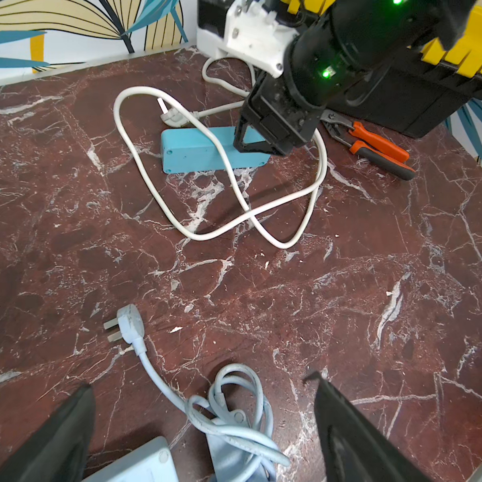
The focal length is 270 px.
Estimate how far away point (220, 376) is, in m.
0.295
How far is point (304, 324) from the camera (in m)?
0.343
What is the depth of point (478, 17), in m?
0.341
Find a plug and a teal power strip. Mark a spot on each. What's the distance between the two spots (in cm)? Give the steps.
Plug: pixel (129, 320), depth ~ 28.5 cm
Teal power strip: pixel (190, 154), depth ~ 36.2 cm
Gap across the image ~ 19.6 cm
Depth gap = 36.2 - 28.5 = 7.7 cm
Straight-line distance = sqrt(gap across the image**2 + depth gap**2) = sqrt(19.6**2 + 7.7**2) = 21.1 cm
